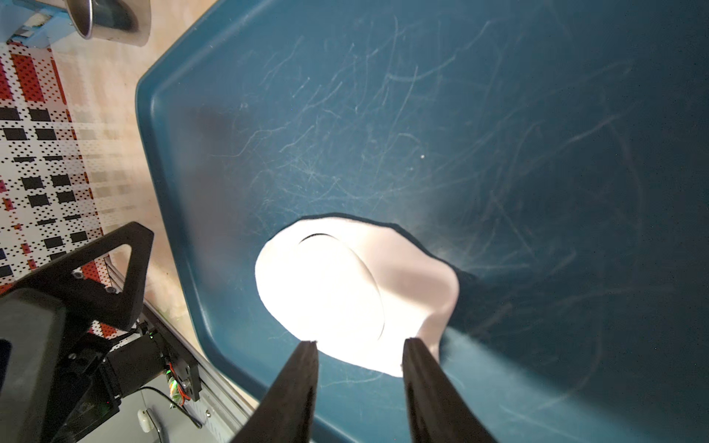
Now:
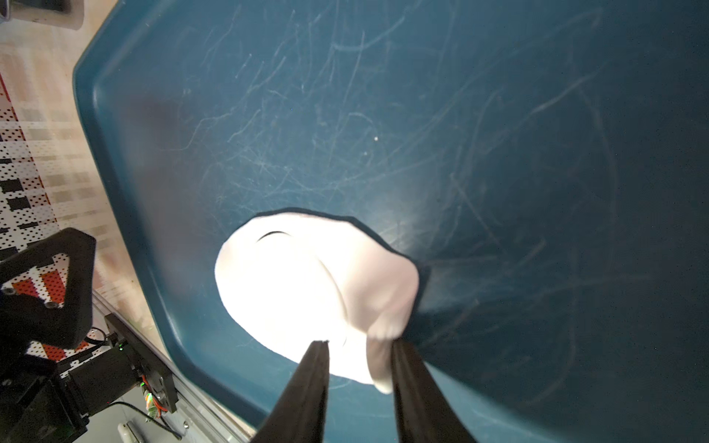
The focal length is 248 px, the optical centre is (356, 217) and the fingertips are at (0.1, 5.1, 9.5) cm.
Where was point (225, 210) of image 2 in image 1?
[271, 213]
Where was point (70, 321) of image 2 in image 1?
[127, 305]
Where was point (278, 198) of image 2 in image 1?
[324, 204]
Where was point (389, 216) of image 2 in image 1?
[430, 225]
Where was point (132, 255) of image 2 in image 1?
[173, 249]
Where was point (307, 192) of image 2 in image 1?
[353, 200]
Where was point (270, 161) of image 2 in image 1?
[319, 171]
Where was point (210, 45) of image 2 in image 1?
[271, 67]
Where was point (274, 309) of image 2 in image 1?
[311, 304]
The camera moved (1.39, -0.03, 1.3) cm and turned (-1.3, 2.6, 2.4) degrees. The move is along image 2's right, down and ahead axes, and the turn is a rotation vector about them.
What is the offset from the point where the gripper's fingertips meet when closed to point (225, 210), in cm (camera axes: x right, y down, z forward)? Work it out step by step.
In image 1: (271, 213)
Lens distortion: small
With the camera's turn undone = (271, 213) rotated by (1.3, -2.6, -2.4) degrees = (258, 211)
Parallax in x = 258 - 225 = 33 px
Pixels from centre = 258 - 356 = -98 px
Depth = (focal length * move right - pixels from centre * move ahead) / parallax = (248 * 1.39 - (-98) * 1.3) / 33 = (344.72 - (-127.4)) / 33 = 472.12 / 33 = 14.3 cm
Right of the camera = (x - centre x) * depth / focal length = (225 - 356) * 14.3 / 248 = -7.6 cm
Down from the camera = (y - centre y) * depth / focal length = (210 - 217) * 14.3 / 248 = -0.4 cm
Offset = (right, down, depth) - fingertips = (-7.6, -0.4, 14.3) - (0.1, 5.1, 9.5) = (-7.7, -5.5, 4.8) cm
Would the fingertips close on that exact spot? no
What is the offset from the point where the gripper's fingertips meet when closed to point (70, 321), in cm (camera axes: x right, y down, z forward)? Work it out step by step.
In image 1: (127, 305)
Lens distortion: small
With the camera's turn undone = (127, 305) rotated by (1.3, -2.6, -2.4) degrees = (111, 312)
Parallax in x = 111 - 70 = 41 px
Pixels from centre = 111 - 356 = -245 px
Depth = (focal length * move right - pixels from centre * move ahead) / parallax = (248 * 1.39 - (-245) * 1.3) / 41 = (344.72 - (-318.5)) / 41 = 663.22 / 41 = 16.2 cm
Right of the camera: about -18.7 cm
Down from the camera: about 6.4 cm
Offset = (right, down, depth) - fingertips = (-18.7, 6.4, 16.2) - (0.1, 5.1, 9.5) = (-18.8, 1.3, 6.7) cm
Would the fingertips close on that exact spot? no
